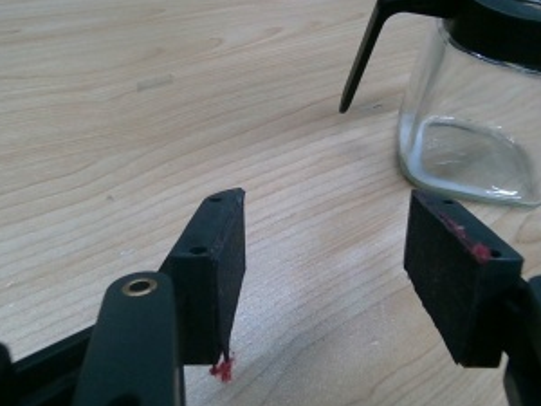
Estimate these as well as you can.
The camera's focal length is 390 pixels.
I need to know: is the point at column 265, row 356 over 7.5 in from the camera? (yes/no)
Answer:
No
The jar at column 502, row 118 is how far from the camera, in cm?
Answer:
It's 14.5 cm away.
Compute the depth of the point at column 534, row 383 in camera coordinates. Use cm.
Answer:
Depth: 5.9 cm.
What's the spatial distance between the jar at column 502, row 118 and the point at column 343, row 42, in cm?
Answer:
I'd say 16.9 cm.
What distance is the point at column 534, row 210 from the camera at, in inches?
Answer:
Maybe 6.9 in.
